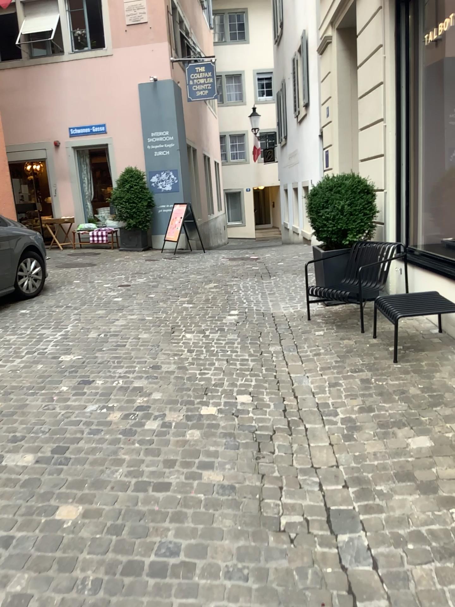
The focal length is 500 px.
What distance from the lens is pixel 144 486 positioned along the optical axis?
8.15 ft

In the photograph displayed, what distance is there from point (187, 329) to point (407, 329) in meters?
2.06

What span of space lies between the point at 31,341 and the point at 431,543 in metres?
3.72

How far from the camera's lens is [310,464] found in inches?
105

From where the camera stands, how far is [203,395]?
11.5 ft

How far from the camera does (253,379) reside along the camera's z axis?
12.4ft

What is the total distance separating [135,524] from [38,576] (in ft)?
1.43

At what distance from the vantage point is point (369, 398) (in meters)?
3.33

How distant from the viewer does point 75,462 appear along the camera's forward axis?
2.69 m

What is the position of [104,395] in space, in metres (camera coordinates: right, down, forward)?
(-0.85, 0.69, 3.49)

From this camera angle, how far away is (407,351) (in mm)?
4078

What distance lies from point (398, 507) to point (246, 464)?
784mm

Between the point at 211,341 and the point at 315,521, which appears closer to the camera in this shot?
the point at 315,521

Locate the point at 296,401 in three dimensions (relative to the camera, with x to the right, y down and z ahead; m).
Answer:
(0.47, 0.70, 3.41)

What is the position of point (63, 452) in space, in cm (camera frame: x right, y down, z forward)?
(-90, 86, 278)

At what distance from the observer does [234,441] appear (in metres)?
2.92

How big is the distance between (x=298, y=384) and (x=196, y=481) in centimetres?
134

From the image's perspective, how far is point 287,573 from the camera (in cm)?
196

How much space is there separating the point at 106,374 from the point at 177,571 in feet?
6.87
